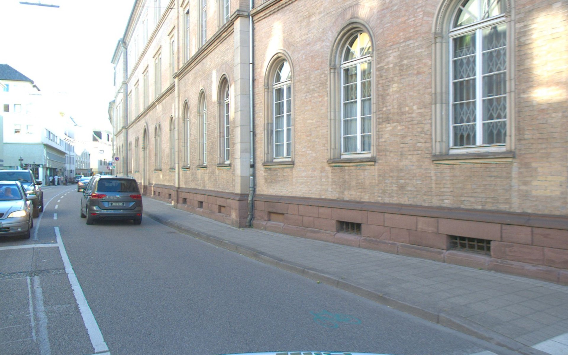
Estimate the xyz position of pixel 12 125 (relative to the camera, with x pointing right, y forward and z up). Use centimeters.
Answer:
(-4213, 7297, 711)

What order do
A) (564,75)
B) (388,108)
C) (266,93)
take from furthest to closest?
1. (266,93)
2. (388,108)
3. (564,75)

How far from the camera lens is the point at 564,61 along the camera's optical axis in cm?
662

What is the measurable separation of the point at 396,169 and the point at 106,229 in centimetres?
968

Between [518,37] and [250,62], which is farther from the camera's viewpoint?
[250,62]

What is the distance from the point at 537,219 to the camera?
689 cm

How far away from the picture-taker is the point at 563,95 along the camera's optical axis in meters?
6.66

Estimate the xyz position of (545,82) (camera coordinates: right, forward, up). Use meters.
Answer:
(3.67, 6.84, 1.26)

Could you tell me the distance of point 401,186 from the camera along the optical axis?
9173 mm

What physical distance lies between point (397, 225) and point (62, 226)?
10953 mm

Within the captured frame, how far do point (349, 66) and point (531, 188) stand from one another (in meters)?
4.99

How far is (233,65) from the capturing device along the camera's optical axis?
1477cm

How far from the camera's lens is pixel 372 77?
9737 mm

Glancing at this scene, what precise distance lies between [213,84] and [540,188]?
12.2 metres

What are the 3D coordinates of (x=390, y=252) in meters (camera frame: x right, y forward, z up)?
(1.94, 9.14, -1.41)

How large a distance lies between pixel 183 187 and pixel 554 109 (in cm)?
1726

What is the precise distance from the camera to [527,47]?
23.1 feet

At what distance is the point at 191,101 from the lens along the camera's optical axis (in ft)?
66.1

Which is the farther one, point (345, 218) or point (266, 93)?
point (266, 93)

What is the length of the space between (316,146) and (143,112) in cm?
2685

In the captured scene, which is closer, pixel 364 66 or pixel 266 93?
pixel 364 66

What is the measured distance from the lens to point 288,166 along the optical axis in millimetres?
12480

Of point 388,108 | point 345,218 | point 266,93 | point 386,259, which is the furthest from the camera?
point 266,93
